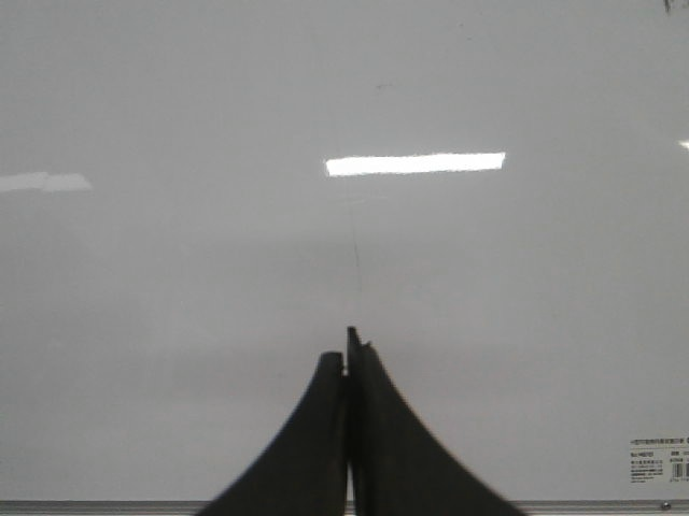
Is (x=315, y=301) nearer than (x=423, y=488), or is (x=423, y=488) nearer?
(x=423, y=488)

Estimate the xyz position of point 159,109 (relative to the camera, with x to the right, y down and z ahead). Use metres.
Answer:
(-0.107, -0.081, 0.316)

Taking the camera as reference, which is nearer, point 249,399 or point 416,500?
point 416,500

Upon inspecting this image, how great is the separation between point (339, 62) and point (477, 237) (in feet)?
0.42

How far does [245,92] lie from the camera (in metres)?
0.31

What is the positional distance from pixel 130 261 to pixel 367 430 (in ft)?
0.91

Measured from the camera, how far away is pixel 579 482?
335 millimetres

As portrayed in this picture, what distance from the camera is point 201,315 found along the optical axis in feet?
1.07

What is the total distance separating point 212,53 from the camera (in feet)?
1.02

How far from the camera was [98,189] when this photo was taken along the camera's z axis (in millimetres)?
323

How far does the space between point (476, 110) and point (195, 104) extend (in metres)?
0.16

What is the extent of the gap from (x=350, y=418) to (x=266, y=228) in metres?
0.24

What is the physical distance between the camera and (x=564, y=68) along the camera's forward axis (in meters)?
0.30

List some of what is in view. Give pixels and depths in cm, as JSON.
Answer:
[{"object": "small printed label", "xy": [657, 457], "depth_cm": 33.3}, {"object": "whiteboard", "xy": [162, 97], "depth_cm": 31.5}]

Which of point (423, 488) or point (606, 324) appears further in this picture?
point (606, 324)

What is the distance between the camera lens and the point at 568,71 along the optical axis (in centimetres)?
30.1

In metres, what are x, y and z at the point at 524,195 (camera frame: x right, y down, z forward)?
(0.106, -0.029, 0.309)

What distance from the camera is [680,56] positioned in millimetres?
298
